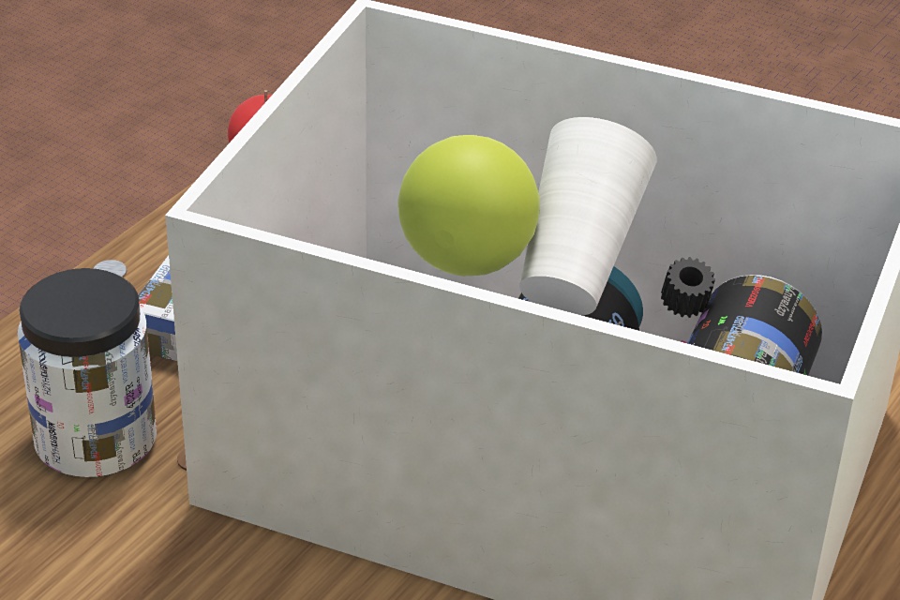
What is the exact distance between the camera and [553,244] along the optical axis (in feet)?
3.58

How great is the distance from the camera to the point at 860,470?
3.780 ft

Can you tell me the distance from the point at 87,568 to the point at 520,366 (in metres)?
0.31

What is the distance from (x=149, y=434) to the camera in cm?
120.3

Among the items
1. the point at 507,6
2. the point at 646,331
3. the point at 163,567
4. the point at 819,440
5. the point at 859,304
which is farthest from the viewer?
the point at 507,6

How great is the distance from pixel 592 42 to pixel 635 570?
93.23 inches

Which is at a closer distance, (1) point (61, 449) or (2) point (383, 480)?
(2) point (383, 480)

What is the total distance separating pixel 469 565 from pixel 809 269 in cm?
29.5

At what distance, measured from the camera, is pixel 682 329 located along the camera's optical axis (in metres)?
1.28

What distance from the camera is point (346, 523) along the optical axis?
113.4 centimetres

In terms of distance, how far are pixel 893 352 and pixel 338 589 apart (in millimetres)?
368

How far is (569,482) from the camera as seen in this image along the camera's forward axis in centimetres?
104.4

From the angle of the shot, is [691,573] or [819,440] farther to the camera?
[691,573]

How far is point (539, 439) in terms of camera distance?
103.3cm

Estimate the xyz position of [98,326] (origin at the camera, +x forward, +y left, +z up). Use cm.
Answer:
(113.5, 20.8, -1.6)

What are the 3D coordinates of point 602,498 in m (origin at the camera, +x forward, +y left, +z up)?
(1.041, -0.083, -0.108)

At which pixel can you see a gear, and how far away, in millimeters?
(687, 287), 1151 millimeters

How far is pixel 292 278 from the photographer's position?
1.03 metres
